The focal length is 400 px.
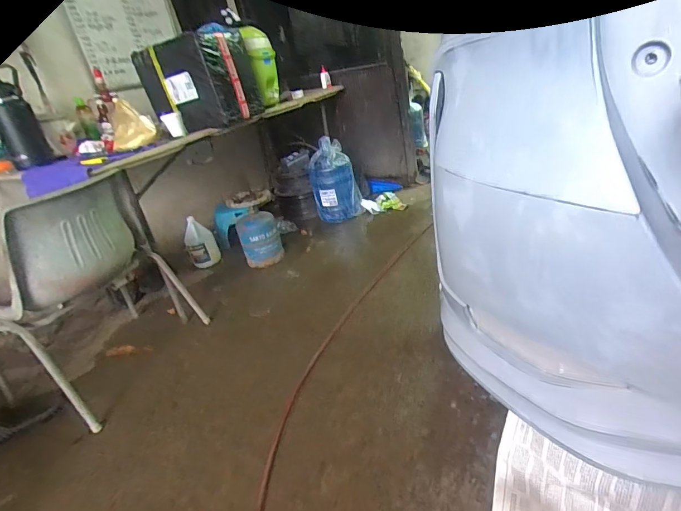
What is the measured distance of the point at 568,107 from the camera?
346 millimetres

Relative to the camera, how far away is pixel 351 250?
210.5 centimetres

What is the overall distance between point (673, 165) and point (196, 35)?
161.4 centimetres

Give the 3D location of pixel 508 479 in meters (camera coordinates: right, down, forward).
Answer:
(0.283, 0.376, 0.640)

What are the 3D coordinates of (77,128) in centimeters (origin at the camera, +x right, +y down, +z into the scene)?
(-103.8, -50.7, 169.0)

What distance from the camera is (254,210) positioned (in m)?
2.070

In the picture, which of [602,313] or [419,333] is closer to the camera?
[602,313]

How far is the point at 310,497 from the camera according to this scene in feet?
3.199

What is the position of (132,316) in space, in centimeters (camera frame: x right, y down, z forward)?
(-93.0, 27.4, 189.1)

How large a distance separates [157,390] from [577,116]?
1538mm

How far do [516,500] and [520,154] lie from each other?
0.587 m

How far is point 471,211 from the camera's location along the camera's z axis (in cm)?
45.2

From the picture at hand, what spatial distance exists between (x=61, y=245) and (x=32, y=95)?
0.648 m

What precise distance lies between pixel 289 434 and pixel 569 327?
0.946 meters

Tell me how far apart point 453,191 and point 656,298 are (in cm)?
23.7

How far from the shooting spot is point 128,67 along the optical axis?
2004mm

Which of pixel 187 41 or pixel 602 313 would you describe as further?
pixel 187 41

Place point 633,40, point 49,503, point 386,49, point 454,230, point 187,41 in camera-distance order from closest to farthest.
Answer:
point 633,40, point 454,230, point 49,503, point 187,41, point 386,49

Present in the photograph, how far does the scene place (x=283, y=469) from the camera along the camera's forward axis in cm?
105.1

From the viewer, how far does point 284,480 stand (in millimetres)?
1024

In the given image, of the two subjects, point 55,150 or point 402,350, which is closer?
point 402,350

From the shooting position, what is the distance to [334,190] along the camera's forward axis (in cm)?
236.9

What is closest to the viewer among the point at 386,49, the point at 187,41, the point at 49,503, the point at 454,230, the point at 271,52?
the point at 454,230
